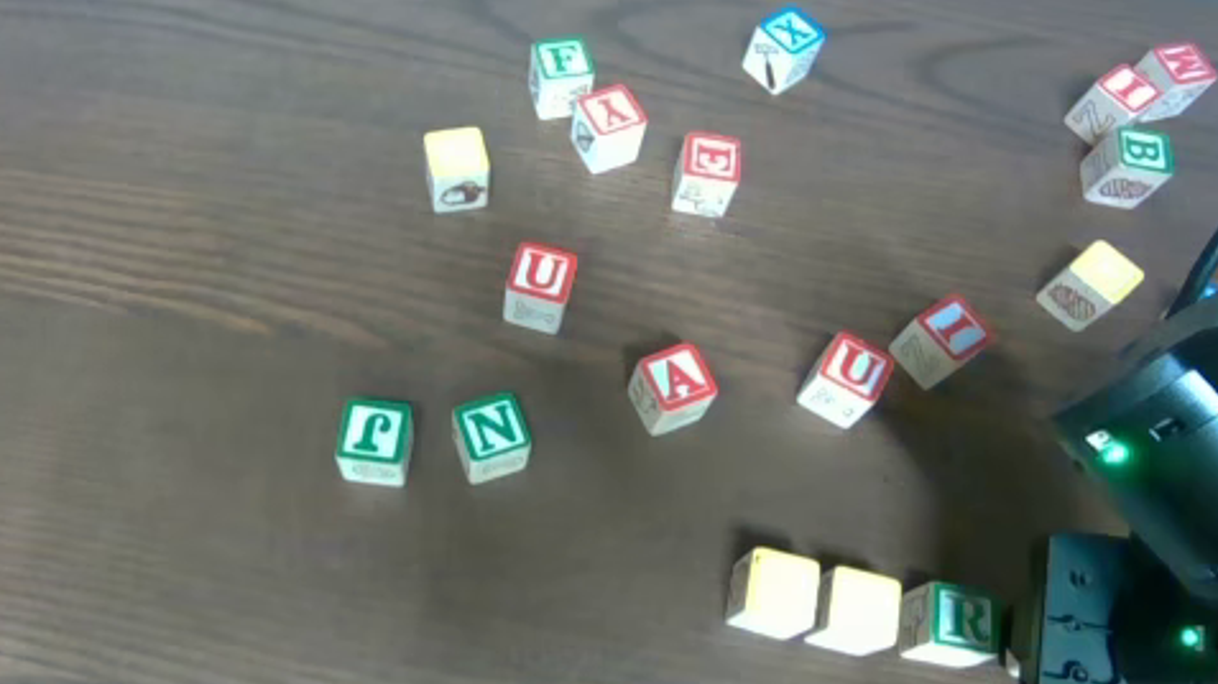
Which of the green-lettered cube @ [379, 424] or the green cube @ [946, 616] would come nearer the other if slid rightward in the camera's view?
the green-lettered cube

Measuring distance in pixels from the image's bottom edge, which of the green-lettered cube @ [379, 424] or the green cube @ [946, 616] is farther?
the green-lettered cube

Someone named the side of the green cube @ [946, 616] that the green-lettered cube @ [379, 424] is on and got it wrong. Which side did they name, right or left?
right

